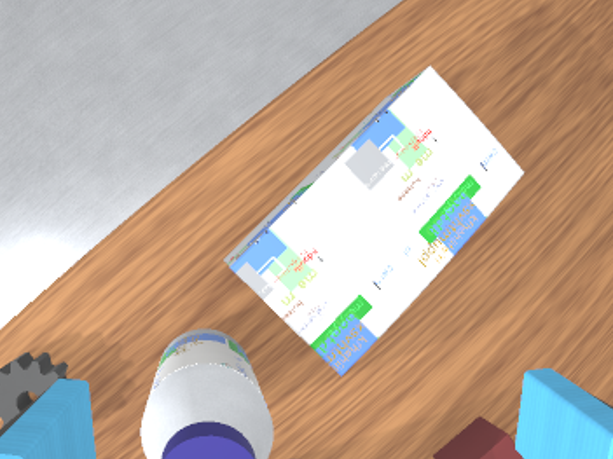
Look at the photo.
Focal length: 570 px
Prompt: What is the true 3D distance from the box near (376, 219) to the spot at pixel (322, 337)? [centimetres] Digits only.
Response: 5.4

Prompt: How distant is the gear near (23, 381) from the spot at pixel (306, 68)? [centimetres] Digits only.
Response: 80.3

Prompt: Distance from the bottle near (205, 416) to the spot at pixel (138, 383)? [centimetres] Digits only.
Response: 12.2

